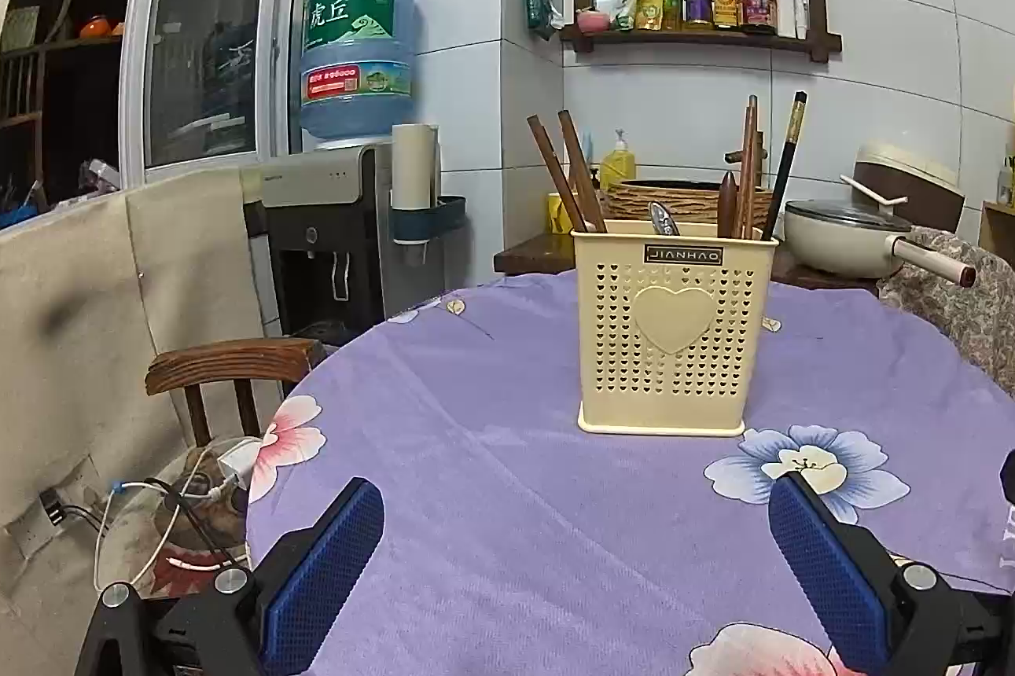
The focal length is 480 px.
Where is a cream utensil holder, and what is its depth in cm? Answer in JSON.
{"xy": [667, 310], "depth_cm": 32.9}
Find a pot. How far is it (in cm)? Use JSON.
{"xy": [842, 238], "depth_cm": 78.8}
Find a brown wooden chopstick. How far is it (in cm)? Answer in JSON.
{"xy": [553, 164], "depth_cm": 30.0}
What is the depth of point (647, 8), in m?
1.050
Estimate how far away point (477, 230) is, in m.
1.079
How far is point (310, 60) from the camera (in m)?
0.767
